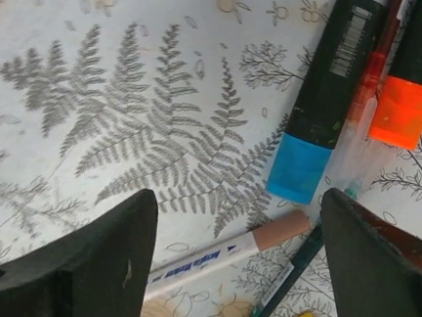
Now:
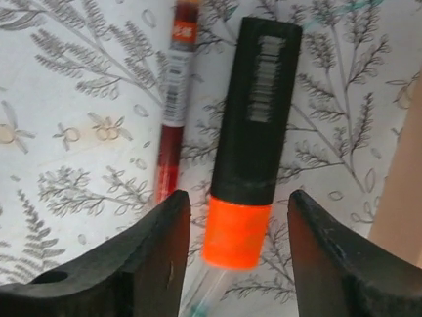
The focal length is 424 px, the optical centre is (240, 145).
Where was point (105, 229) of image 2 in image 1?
[285, 105]
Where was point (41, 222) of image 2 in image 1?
[234, 91]
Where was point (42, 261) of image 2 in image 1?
[224, 130]
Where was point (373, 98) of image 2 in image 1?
out of view
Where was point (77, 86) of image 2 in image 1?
out of view
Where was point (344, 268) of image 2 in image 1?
on the gripper
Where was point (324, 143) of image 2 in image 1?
out of view
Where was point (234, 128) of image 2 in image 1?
out of view
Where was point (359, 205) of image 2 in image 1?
out of view
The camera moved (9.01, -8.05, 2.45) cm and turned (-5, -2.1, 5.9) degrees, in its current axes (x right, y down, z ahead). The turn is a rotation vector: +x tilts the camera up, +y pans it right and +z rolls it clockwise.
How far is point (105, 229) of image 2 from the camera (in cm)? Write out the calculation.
Same point in image 1: (285, 105)
Lens distortion: small
With the camera's turn undone = (285, 105) rotated by (5, 2.1, -5.9) degrees = (295, 62)
Shift in x = 295 - 105 = 190 px
Pixels from centre = 295 - 240 = 55 px
Depth = (focal length * move right - pixels from centre * move ahead) / shift = (424 * 9.01 - 55 * 2.45) / 190 = (3820.24 - 134.75) / 190 = 3685.49 / 190 = 19.4 cm
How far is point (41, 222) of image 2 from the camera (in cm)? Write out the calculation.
Same point in image 1: (234, 91)
Lens distortion: small
With the camera's turn undone = (234, 91) rotated by (5, 2.1, -5.9) degrees = (242, 53)
Shift in x = 242 - 41 = 201 px
Pixels from centre = 242 - 240 = 2 px
Depth = (focal length * move right - pixels from centre * move ahead) / shift = (424 * 9.01 - 2 * 2.45) / 201 = (3820.24 - 4.9) / 201 = 3815.34 / 201 = 19.0 cm
